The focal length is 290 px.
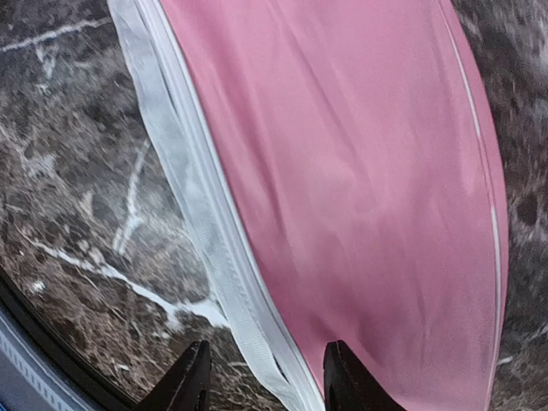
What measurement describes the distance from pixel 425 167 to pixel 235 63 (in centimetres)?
10.1

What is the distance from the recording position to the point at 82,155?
163 millimetres

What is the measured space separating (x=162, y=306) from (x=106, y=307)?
4.8cm

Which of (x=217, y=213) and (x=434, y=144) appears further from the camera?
(x=217, y=213)

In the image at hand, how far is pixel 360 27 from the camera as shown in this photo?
0.377 feet

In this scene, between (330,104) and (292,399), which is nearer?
(330,104)

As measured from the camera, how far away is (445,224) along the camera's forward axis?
0.120m

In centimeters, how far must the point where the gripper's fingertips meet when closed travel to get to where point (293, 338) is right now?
5.2

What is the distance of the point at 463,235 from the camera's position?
0.386 ft

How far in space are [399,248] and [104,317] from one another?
0.610ft

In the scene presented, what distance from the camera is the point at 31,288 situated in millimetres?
191

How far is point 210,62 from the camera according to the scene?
131mm

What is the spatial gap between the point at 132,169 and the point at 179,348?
109mm

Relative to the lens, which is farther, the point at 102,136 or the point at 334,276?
the point at 102,136

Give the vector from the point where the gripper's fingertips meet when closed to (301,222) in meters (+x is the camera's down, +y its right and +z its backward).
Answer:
(-0.045, 0.016, -0.039)

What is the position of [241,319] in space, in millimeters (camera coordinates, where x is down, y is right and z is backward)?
(60, -13, -147)

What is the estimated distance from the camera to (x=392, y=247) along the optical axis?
0.125 m

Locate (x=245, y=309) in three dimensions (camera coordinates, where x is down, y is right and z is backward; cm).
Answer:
(5.3, -1.1, -14.5)

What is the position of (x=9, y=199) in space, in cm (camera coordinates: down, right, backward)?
(-0.6, -22.4, -18.9)

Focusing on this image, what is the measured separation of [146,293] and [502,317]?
0.203 meters

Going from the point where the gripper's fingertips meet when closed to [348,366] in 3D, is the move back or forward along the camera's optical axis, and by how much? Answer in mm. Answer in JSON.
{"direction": "back", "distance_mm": 20}

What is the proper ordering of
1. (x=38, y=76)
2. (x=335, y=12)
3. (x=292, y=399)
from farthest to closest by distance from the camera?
1. (x=38, y=76)
2. (x=292, y=399)
3. (x=335, y=12)

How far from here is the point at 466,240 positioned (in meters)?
0.118

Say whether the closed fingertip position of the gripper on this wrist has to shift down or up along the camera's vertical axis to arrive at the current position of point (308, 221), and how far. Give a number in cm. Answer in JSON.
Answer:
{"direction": "up", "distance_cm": 4.5}

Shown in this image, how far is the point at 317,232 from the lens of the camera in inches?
5.19

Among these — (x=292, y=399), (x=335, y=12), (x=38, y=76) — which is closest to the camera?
(x=335, y=12)

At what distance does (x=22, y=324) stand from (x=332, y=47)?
33.9cm
